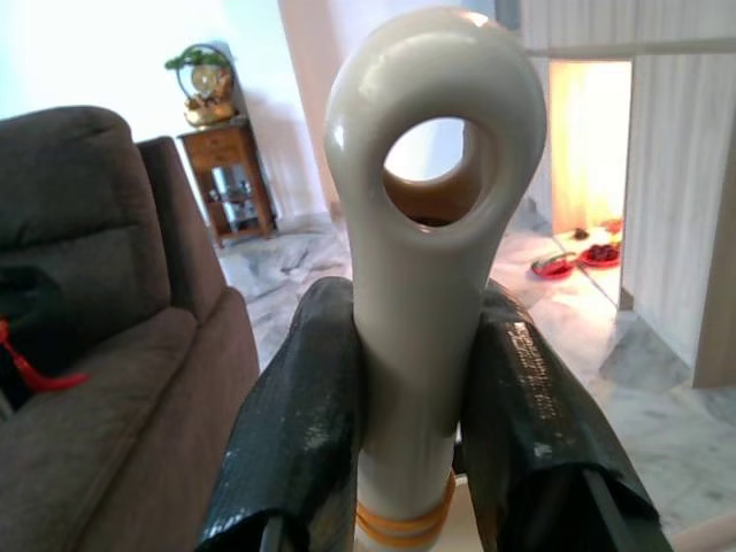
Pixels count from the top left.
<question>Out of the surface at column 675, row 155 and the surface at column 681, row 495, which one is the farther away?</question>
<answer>surface at column 675, row 155</answer>
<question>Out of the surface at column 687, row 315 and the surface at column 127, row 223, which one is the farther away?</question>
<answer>surface at column 687, row 315</answer>
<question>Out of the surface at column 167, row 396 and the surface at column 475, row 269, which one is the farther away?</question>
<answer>surface at column 167, row 396</answer>
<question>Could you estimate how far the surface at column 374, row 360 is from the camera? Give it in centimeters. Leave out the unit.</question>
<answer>7.4</answer>
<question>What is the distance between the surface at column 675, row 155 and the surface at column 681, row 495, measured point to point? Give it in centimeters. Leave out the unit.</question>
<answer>75.1</answer>
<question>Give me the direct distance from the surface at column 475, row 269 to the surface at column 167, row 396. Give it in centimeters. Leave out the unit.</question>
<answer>85.4</answer>
